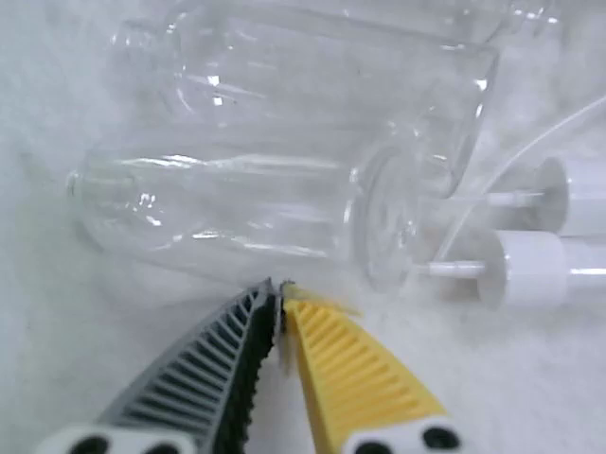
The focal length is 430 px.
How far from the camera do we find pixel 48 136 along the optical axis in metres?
0.175

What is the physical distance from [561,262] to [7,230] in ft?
0.643

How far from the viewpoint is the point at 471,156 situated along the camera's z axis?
0.150m

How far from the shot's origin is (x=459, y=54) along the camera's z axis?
157mm

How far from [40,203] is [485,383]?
0.574ft

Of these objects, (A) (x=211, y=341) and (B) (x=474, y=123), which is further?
(B) (x=474, y=123)

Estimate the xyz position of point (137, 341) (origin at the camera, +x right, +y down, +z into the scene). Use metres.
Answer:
(-0.060, 0.041, 0.154)

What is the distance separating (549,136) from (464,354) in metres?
0.079

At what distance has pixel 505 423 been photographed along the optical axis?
0.132m

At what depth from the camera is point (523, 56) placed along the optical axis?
15.3cm

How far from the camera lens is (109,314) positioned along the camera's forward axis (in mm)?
157

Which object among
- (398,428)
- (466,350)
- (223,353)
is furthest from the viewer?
(466,350)

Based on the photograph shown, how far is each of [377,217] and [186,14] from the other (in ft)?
0.381

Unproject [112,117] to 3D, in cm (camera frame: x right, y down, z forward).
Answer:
(-7.7, -4.4, 17.2)

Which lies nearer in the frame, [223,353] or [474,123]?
[223,353]

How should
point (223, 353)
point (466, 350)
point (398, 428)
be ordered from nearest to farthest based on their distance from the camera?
point (398, 428)
point (223, 353)
point (466, 350)

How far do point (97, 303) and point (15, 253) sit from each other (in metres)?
0.041

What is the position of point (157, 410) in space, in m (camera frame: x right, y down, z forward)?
(-0.030, 0.037, 0.086)

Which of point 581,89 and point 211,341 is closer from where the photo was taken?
point 211,341

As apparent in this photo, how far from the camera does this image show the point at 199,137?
16.3 cm

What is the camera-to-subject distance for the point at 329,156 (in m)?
0.154

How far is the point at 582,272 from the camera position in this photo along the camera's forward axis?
120 millimetres
